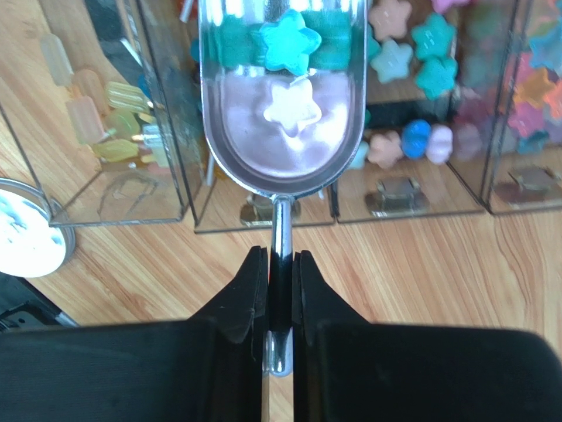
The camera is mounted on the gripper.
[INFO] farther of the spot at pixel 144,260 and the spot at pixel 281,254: spot at pixel 144,260
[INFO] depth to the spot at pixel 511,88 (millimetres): 197
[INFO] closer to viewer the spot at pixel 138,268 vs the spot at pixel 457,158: spot at pixel 457,158
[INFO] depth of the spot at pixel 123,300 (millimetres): 342
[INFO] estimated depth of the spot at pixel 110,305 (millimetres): 346
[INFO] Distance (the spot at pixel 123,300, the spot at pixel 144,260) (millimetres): 56
